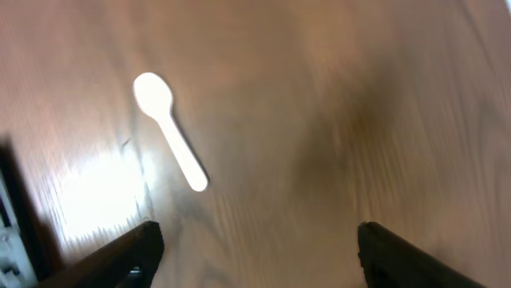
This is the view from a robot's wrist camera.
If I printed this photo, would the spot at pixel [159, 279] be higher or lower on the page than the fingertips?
lower
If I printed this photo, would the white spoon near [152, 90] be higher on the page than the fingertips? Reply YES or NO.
YES
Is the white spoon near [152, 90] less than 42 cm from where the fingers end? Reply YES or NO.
YES
